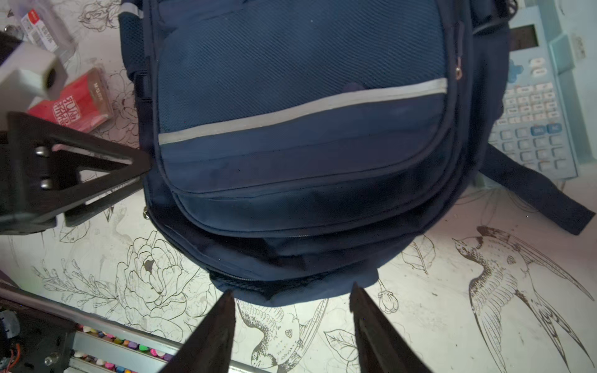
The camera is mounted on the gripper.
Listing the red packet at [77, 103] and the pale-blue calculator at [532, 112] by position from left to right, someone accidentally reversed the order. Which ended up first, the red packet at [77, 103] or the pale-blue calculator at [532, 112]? The pale-blue calculator
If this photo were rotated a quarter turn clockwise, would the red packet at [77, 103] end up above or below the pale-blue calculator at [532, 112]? Above
